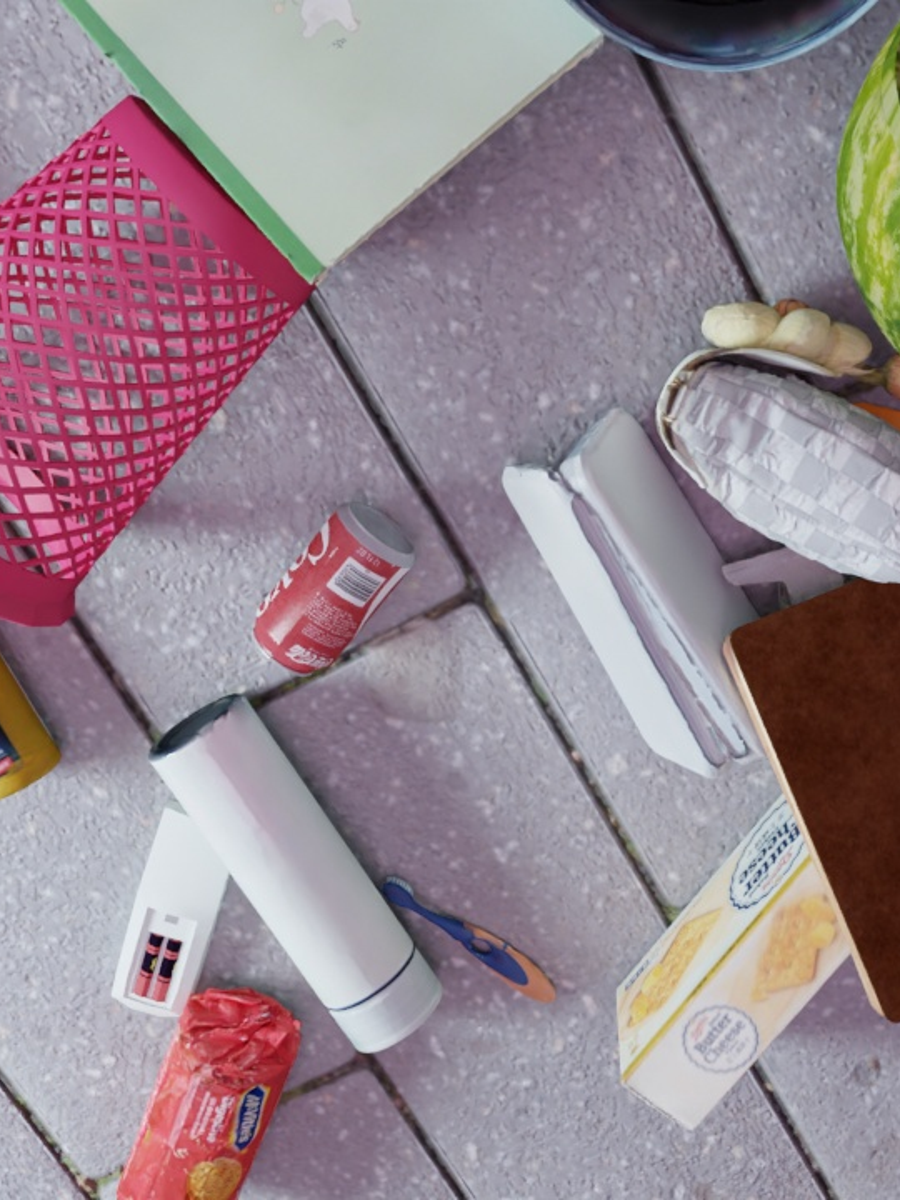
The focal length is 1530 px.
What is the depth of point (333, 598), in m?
0.85
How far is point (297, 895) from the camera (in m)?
0.89
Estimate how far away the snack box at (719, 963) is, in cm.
91.5
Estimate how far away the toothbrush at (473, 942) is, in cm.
96.8
